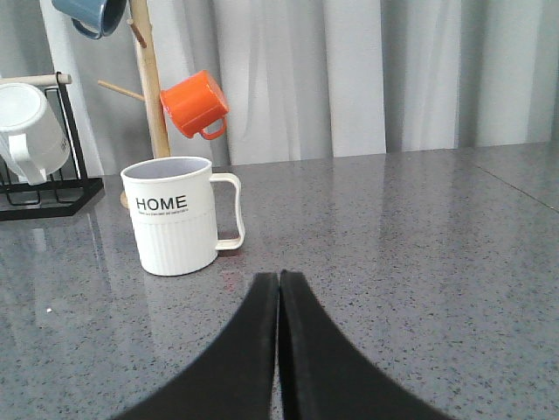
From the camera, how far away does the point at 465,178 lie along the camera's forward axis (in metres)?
0.61

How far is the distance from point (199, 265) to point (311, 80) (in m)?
0.43

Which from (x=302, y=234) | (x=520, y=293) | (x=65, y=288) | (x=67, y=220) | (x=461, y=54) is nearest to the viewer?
(x=520, y=293)

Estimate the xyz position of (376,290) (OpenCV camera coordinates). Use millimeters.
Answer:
(83, 75, 359)

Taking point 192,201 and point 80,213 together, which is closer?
point 192,201

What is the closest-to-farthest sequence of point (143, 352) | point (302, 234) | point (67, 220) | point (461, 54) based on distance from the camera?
point (143, 352)
point (302, 234)
point (67, 220)
point (461, 54)

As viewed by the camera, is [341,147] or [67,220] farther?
[341,147]

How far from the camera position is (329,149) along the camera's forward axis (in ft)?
2.54

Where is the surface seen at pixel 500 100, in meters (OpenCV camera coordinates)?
(0.379, -0.169, 0.736)

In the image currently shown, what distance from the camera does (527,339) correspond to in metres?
0.29

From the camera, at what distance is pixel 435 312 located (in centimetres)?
32.5

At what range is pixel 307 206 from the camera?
55.1 centimetres

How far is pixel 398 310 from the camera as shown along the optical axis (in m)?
0.33

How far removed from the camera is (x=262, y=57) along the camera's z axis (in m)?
0.70

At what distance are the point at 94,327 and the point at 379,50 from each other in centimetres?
58.1

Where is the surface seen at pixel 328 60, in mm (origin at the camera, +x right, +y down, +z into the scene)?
(85, -227, 706)

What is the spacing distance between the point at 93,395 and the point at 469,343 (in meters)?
0.24

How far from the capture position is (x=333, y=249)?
1.420 ft

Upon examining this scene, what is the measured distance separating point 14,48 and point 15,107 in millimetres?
233

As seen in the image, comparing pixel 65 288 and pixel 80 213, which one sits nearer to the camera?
pixel 65 288

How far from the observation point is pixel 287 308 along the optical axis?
9.2 centimetres

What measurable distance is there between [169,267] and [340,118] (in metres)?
0.45

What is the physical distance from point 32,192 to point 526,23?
788 millimetres
